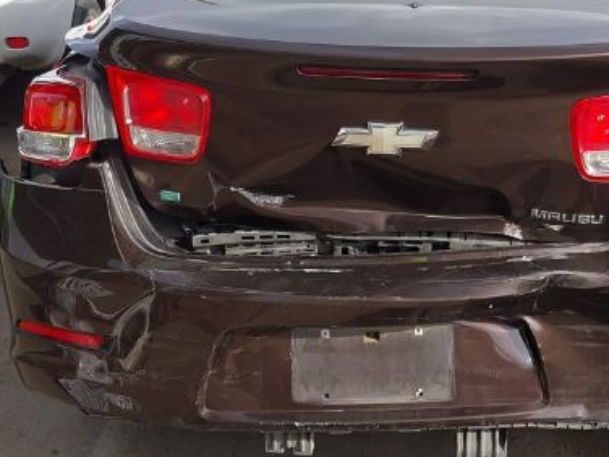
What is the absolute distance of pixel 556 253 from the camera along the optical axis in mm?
2289

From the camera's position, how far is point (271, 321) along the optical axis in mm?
2262

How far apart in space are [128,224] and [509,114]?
889mm

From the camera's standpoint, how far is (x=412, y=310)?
222cm

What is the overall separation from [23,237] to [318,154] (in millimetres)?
740

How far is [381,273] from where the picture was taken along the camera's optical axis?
2275 mm

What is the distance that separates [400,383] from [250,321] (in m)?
0.35

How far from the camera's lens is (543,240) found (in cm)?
231

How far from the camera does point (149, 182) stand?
7.93 feet

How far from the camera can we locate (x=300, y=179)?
2.32 m

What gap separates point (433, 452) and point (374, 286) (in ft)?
3.05

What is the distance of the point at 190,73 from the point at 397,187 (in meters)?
0.53

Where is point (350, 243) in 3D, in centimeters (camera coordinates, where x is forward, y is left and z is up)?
(237, -10, -3)

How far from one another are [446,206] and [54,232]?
903 mm

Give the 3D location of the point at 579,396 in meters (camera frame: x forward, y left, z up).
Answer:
(2.30, -0.60, -0.36)

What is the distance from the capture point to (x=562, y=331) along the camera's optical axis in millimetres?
2257

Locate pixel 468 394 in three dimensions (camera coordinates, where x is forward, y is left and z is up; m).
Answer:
(2.28, -0.36, -0.36)

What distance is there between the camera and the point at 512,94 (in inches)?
86.9
